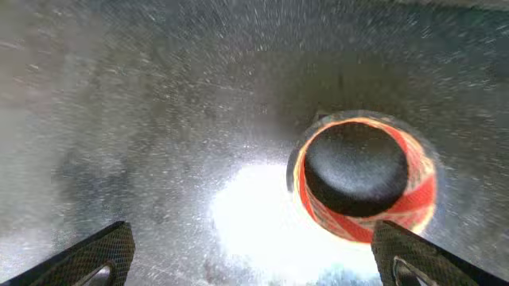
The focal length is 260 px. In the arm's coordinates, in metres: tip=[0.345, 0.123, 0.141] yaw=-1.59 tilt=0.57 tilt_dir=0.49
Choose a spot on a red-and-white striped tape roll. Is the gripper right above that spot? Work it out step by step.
Red-and-white striped tape roll: at (362, 226)
Where the gripper would land: (289, 191)
Gap right in the image ≈ 0.047 m
Gap up in the image ≈ -0.024 m
Image right, in the arm's axes = (cos(yaw), sin(yaw)) = (cos(-1.59), sin(-1.59)) = (-0.019, -1.000)
Image up, in the arm's axes = (-sin(yaw), cos(yaw)) = (1.000, -0.019)
Move = gap right × image right + gap up × image up = 0.047 × (-0.019, -1.000) + (-0.024) × (1.000, -0.019) = (-0.025, -0.047) m
Target = tip + move = (0.345, 0.123) + (-0.025, -0.047) = (0.320, 0.076) m
Distance to move = √((-0.025)² + (-0.047)²) = 0.053 m
Lined up (within 0.02 m)? 0.053 ≥ 0.02, so no
